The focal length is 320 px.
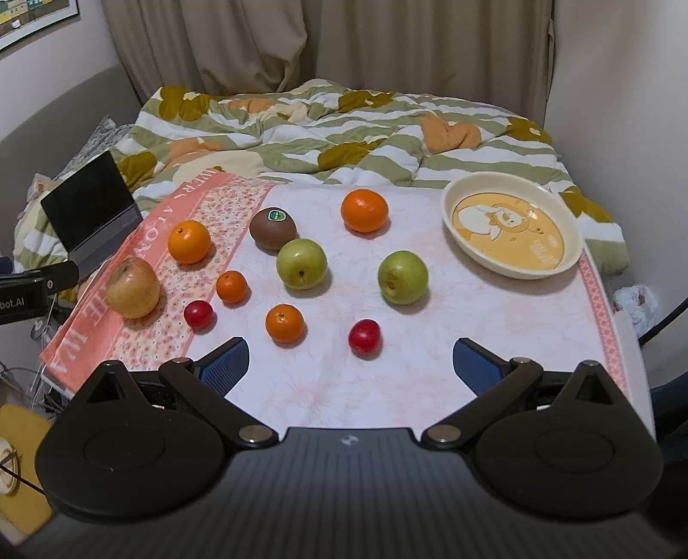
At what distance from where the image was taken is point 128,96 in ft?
4.10

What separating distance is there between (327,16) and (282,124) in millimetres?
640

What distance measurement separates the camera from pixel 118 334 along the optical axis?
12.39 inches

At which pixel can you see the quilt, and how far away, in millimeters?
[344, 129], 994 millimeters

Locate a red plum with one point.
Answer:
(364, 338)

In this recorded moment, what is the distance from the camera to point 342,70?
131.5 centimetres

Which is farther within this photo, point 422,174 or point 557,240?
point 422,174

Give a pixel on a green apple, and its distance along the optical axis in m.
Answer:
(301, 263), 0.322 m

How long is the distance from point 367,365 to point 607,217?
24.45 inches

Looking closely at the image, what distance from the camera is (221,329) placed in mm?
319

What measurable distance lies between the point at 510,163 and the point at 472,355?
2.948 ft

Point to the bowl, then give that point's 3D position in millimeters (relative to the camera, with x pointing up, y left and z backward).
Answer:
(570, 254), at (14, -279, -335)

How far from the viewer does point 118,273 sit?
0.30 meters

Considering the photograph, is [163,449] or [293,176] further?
[293,176]

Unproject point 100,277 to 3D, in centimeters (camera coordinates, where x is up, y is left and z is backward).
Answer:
(-1.7, 32.9, -33.3)

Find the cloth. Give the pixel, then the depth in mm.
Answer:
(344, 396), 267 mm

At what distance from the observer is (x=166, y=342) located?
0.31m

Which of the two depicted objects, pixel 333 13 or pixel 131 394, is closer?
pixel 131 394

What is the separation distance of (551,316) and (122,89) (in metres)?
1.95

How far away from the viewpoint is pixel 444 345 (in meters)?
0.29

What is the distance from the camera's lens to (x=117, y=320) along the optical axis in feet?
1.07

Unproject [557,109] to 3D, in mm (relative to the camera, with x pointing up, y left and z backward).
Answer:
(659, -882, -1029)
